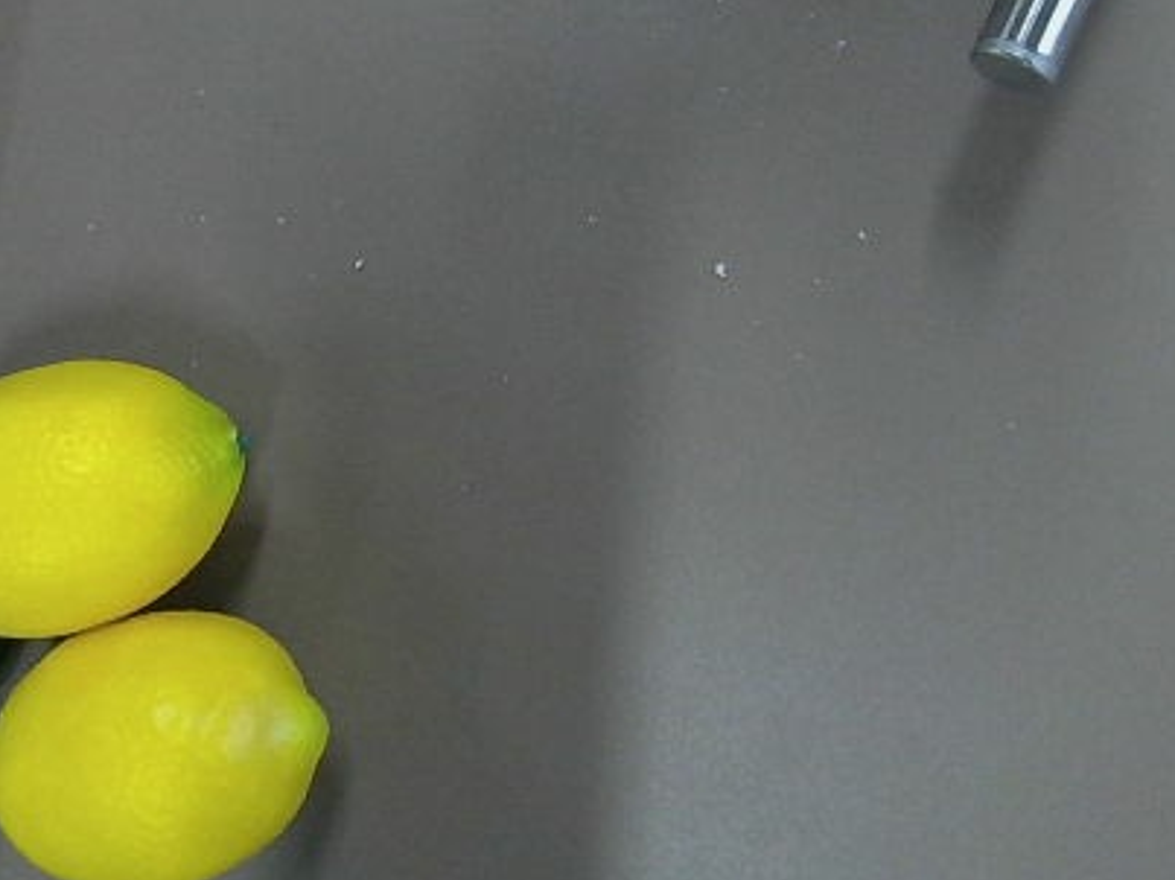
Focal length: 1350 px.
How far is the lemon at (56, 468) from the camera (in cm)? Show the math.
True size ≈ 6.3 cm
Opposite edges: (24, 372), (106, 618)
Apparent size = √((106 − 24)² + (618 − 372)²) = 259 px
Depth = focal length × true size ÷ apparent size = 1350 × 6.3 ÷ 259 = 32.8 cm
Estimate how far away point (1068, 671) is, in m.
0.339
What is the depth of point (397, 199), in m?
0.363
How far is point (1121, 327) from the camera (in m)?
0.338
